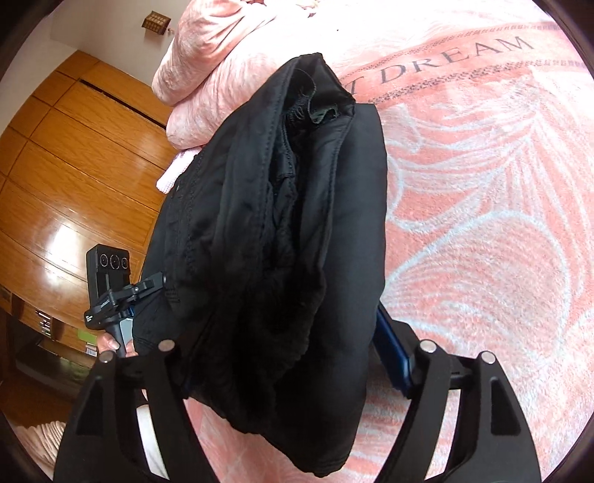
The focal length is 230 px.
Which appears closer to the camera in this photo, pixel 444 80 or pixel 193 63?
pixel 444 80

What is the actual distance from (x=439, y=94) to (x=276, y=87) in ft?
0.495

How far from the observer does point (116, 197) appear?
4.636 ft

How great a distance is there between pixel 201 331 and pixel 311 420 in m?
0.065

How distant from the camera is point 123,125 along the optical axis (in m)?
1.425

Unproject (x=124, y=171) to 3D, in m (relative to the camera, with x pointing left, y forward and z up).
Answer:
(1.505, 1.466, 0.625)

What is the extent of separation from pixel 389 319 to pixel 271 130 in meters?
0.088

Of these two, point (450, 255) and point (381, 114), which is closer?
point (450, 255)

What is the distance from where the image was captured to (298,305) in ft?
0.281

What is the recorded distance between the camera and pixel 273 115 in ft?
0.241

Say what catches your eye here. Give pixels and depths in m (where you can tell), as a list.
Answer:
- pants [281, 207]
- wooden floor [74, 156]
- rumpled pink quilt [208, 60]: 0.370 m

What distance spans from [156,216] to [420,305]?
2079mm

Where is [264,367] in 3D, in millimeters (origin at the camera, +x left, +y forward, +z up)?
(14, 84, -51)

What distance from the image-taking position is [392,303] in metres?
0.112

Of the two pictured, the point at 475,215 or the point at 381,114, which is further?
the point at 381,114

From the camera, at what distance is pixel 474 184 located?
9.7cm

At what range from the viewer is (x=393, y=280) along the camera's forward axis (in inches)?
4.60

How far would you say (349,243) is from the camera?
0.094 metres
